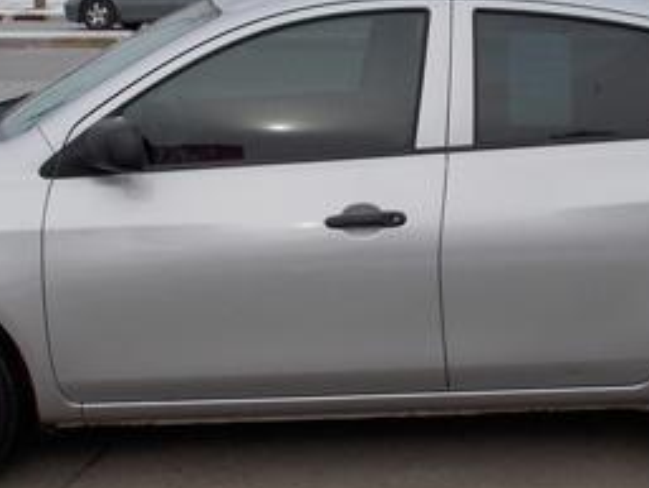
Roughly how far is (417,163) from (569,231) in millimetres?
506

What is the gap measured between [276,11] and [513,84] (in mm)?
779

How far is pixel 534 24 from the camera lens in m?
4.27

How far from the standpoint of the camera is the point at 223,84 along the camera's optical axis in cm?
419

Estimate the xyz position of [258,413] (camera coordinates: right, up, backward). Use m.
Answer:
(-0.21, -0.53, -4.22)

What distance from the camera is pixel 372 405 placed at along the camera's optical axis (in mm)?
4229

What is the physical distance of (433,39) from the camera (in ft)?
13.9

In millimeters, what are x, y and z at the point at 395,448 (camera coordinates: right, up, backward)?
(240, -694, -4578)

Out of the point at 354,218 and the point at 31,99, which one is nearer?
the point at 354,218

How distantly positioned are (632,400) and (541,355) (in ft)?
1.24

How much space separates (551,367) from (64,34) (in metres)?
19.9

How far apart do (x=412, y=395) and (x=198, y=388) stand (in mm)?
671

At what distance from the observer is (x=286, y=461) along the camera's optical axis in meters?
4.48

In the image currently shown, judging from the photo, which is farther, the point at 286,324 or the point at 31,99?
the point at 31,99

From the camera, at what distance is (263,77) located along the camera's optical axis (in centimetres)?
421

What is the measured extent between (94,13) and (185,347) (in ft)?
68.9

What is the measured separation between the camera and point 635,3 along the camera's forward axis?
4409 millimetres

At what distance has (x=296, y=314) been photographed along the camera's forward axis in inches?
161

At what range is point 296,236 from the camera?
4.04 m

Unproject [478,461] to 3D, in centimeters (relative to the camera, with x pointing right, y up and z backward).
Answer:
(51, -72, -447)
